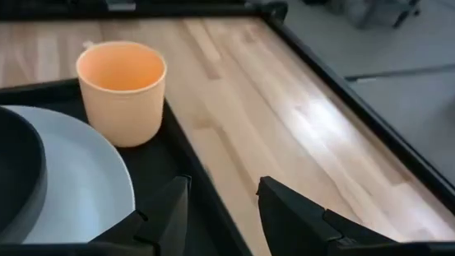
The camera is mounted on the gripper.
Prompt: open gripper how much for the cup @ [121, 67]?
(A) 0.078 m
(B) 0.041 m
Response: A

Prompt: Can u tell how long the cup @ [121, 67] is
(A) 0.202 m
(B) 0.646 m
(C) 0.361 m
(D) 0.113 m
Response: D

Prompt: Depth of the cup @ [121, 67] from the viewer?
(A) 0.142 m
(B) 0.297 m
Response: B

